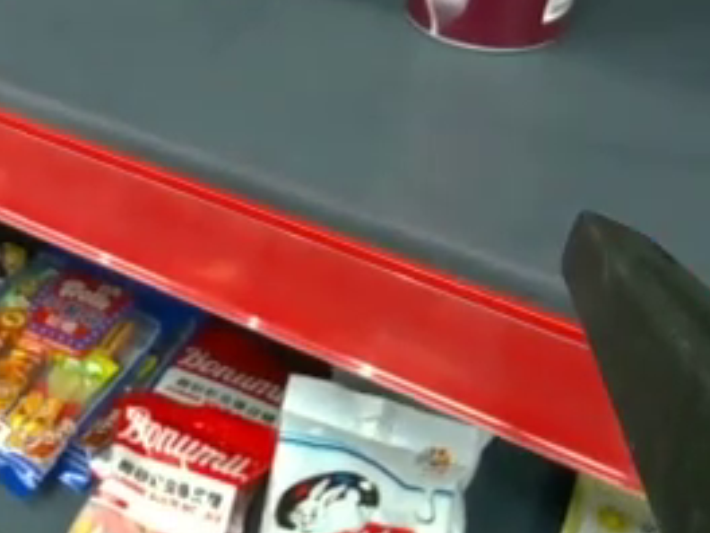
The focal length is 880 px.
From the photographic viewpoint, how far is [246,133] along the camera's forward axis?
302 mm

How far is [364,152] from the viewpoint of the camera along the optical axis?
11.96 inches

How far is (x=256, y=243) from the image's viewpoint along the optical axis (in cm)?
27.9

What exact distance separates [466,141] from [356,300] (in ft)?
0.258

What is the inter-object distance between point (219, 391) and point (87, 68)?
1.412 feet

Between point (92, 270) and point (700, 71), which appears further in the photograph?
point (92, 270)

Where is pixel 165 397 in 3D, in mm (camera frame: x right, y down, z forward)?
(-147, 102, 679)

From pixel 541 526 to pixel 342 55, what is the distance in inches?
18.04

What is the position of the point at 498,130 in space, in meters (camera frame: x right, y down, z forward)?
(0.048, -0.047, 0.326)

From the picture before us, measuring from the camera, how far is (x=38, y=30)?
34.4 cm

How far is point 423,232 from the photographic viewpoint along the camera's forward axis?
27.4 cm

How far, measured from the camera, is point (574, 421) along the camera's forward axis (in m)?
0.262

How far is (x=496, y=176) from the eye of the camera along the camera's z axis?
0.305m

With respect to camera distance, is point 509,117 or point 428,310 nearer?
point 428,310

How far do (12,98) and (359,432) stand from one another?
1.380 ft

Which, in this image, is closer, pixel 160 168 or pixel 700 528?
pixel 700 528

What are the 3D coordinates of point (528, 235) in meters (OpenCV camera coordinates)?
(0.049, -0.009, 0.281)

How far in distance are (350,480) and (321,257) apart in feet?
1.282

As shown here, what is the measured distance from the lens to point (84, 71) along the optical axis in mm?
322

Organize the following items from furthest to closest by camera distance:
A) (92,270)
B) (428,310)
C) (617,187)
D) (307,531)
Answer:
1. (92,270)
2. (307,531)
3. (617,187)
4. (428,310)

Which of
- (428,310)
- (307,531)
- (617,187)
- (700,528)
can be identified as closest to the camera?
(700,528)

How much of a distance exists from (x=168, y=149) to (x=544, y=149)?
12.7cm

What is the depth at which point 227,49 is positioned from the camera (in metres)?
0.349
